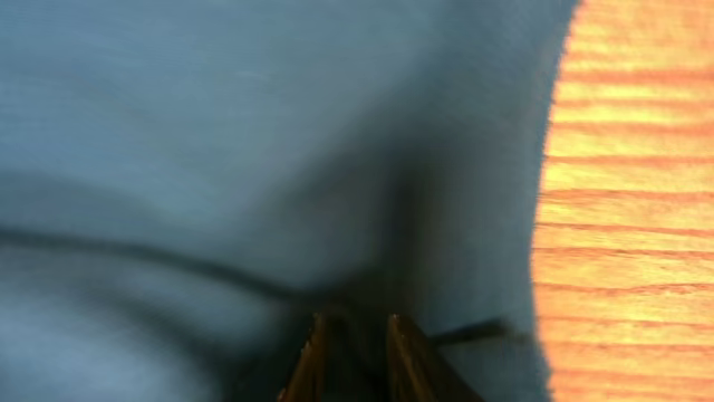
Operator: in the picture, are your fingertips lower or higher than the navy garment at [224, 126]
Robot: Lower.
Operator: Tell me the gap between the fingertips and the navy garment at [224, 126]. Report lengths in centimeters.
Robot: Around 7.3 centimeters.
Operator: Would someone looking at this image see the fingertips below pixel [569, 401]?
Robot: No.
